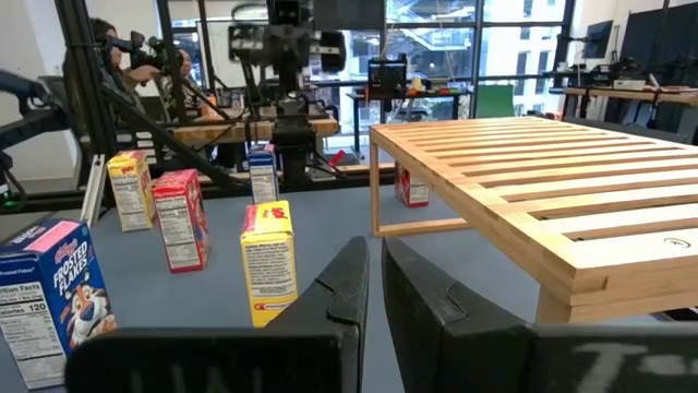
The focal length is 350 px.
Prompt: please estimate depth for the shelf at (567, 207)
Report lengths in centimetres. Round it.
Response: 20 centimetres.

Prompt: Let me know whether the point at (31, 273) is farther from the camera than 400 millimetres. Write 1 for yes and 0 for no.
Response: 0

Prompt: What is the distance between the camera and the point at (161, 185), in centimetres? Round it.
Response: Close to 43 centimetres.

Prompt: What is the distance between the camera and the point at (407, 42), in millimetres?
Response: About 3967 millimetres from the camera.

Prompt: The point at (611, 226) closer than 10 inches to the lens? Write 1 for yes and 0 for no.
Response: 1

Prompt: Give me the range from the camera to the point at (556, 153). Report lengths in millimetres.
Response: 318 millimetres.

